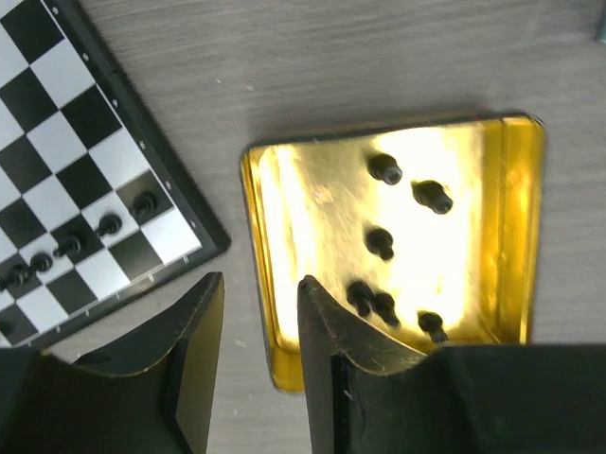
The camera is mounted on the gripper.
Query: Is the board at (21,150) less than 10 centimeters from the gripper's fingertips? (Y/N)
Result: N.
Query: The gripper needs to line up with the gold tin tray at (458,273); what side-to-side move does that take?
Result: 14.3 centimeters right.
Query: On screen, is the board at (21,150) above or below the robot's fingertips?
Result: Above.
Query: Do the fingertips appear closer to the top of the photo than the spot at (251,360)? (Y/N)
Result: Y.
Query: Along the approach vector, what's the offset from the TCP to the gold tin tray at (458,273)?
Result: 8.4 centimeters.
